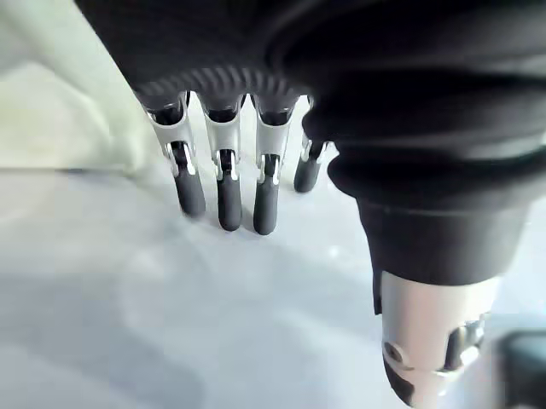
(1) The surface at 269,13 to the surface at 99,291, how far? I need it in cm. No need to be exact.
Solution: 11 cm
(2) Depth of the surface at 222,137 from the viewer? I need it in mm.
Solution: 119 mm
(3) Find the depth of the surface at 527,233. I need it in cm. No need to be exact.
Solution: 12 cm
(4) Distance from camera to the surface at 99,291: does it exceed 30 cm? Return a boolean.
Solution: False
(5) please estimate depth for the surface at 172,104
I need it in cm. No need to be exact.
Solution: 9 cm
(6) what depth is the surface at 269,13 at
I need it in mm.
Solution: 49 mm
